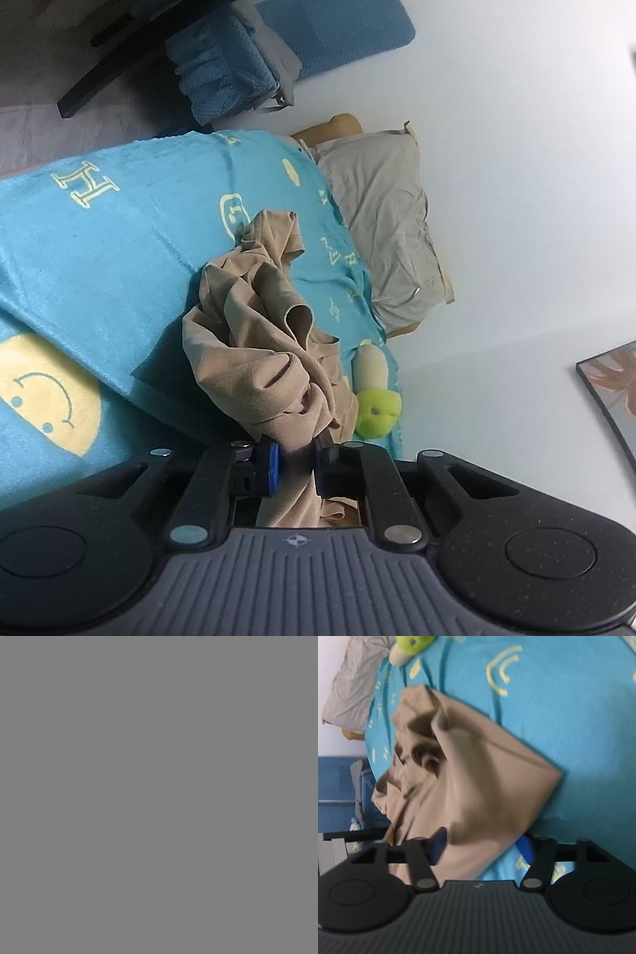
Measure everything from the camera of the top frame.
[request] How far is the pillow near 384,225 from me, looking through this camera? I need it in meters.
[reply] Approx. 1.104 m.
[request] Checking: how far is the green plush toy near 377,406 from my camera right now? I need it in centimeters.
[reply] Approx. 68.6 cm.
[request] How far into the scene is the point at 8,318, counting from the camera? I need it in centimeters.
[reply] Approx. 12.5 cm.
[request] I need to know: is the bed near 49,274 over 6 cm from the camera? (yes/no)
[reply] Yes.
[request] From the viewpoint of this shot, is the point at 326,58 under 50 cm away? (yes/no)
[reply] No.
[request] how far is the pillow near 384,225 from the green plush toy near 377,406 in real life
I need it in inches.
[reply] Approx. 24.7 in.
